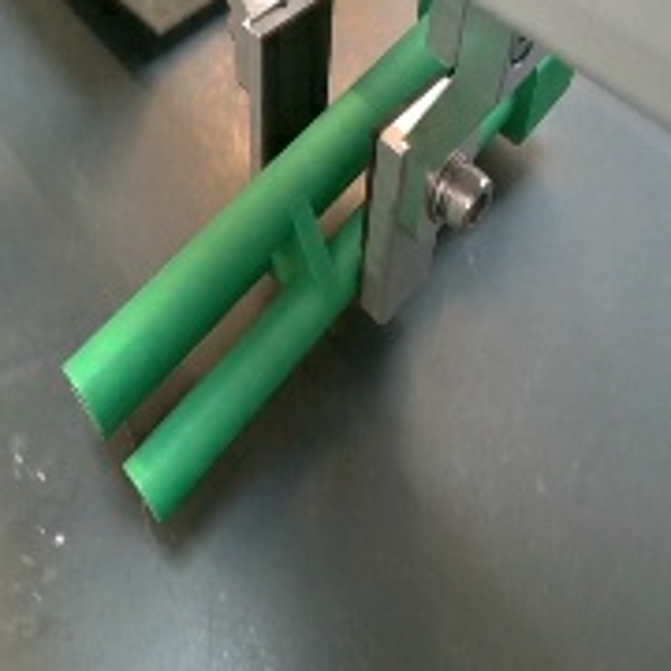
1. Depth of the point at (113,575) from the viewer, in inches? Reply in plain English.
The depth of the point at (113,575) is 4.9 inches.
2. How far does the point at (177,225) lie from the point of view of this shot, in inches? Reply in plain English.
From the lens, the point at (177,225) is about 6.7 inches away.
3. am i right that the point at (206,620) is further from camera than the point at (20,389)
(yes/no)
No
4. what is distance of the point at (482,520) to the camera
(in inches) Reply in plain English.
From the lens, the point at (482,520) is about 5.4 inches away.
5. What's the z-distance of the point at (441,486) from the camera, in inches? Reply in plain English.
The point at (441,486) lies at roughly 5.5 inches from the camera.
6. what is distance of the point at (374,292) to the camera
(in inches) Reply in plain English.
Seen from the camera, the point at (374,292) lies at a depth of 5.0 inches.
